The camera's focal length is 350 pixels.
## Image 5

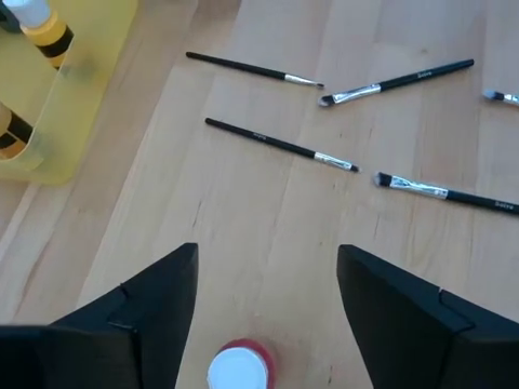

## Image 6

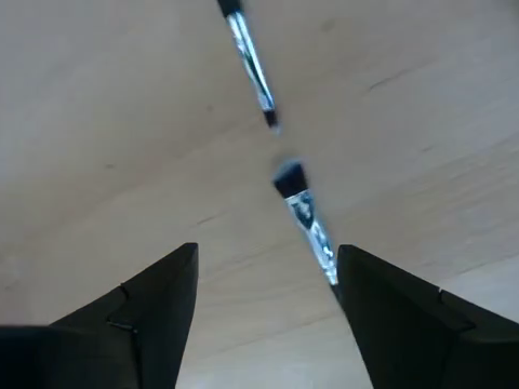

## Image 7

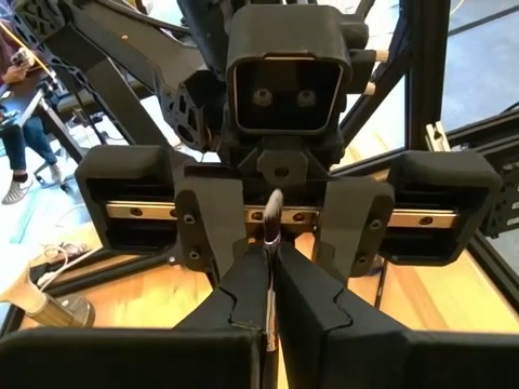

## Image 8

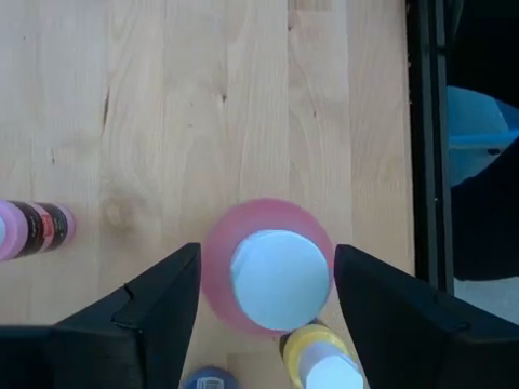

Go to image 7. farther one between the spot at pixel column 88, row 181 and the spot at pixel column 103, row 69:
the spot at pixel column 103, row 69
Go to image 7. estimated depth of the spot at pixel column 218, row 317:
0.06m
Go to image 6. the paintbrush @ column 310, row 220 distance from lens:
0.14m
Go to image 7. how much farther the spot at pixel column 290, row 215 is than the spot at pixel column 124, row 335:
0.13m
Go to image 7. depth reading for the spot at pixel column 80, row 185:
0.15m
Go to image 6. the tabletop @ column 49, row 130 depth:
0.13m
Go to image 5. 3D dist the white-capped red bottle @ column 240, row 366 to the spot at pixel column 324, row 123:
0.22m
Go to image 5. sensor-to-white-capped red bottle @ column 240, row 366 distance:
0.16m
